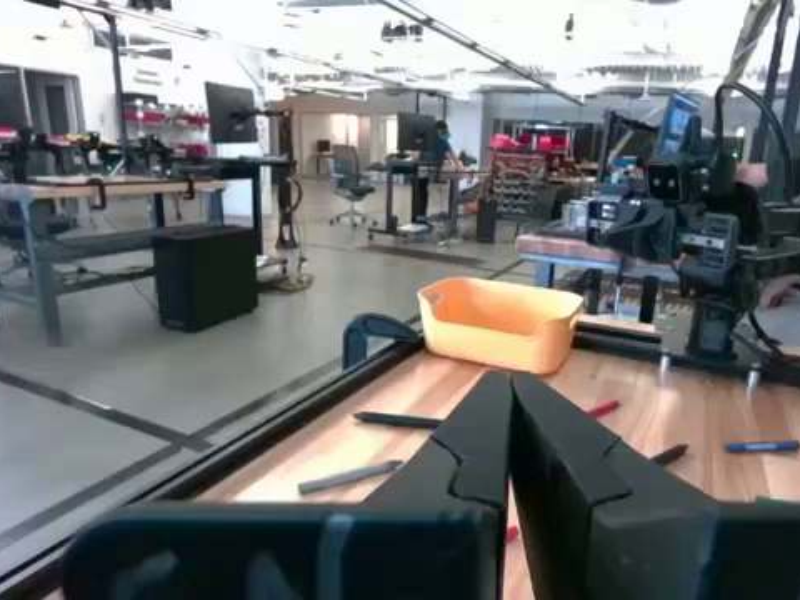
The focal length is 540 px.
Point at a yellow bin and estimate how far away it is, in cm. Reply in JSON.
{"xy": [484, 335], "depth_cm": 67.3}
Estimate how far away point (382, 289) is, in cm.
426.0
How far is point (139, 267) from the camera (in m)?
3.80
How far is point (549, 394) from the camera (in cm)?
9.3
